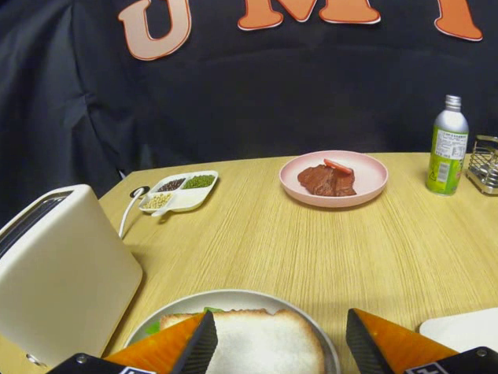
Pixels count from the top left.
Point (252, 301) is 2.4 cm above the table.
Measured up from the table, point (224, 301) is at 2.4 cm.
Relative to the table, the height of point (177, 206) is 1.9 cm.
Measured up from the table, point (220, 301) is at 2.5 cm.
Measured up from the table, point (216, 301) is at 2.6 cm.
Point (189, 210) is 0.0 cm above the table.
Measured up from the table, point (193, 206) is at 1.6 cm.
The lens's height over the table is 24.3 cm.
